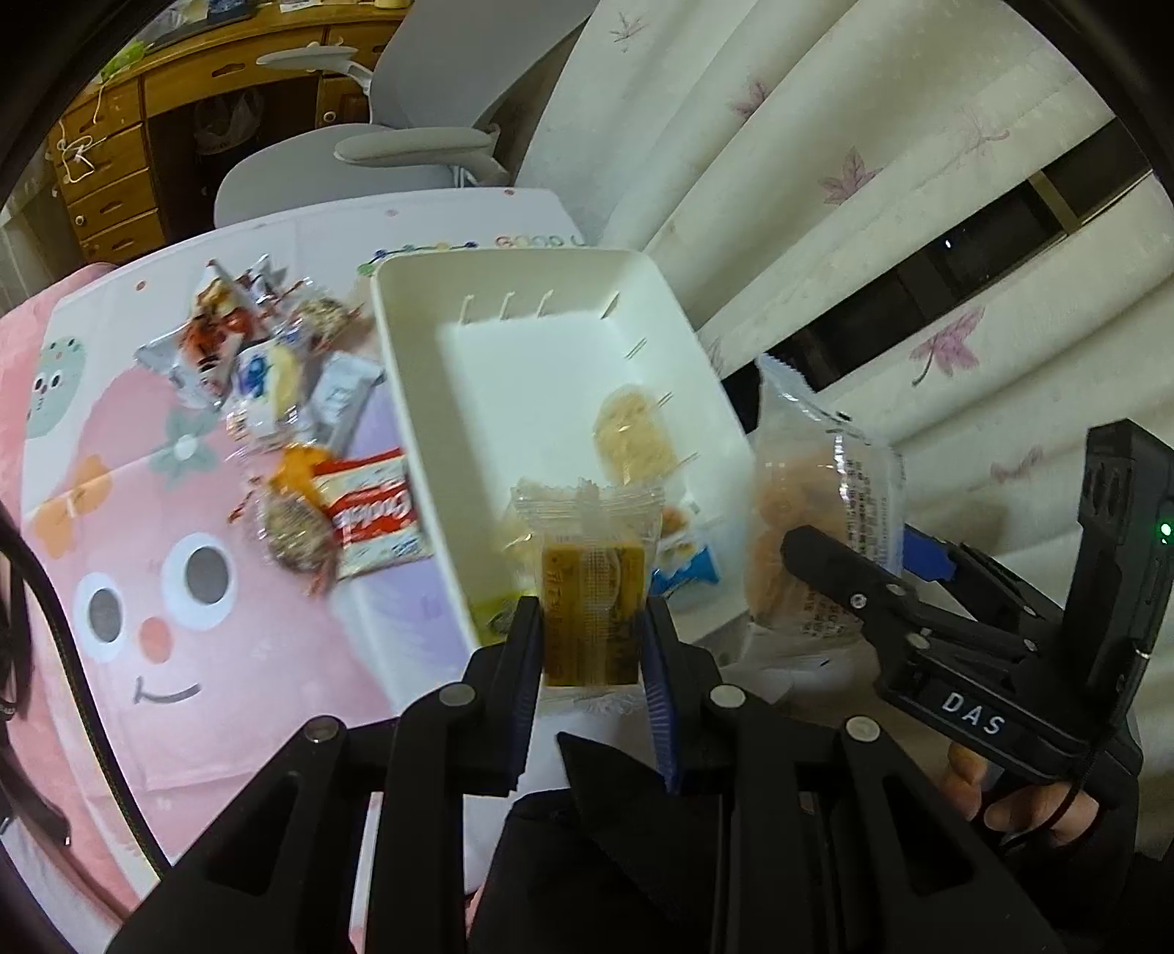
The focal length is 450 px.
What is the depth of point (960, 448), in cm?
26.1
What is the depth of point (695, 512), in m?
0.400
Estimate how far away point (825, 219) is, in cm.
24.3
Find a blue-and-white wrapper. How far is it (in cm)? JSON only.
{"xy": [686, 569], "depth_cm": 36.2}
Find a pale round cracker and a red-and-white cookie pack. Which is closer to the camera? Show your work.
Pale round cracker: at (635, 434), depth: about 37.0 cm
Red-and-white cookie pack: at (374, 514), depth: about 28.3 cm
Comparison: 28.3 < 37.0
Closer to the camera: red-and-white cookie pack
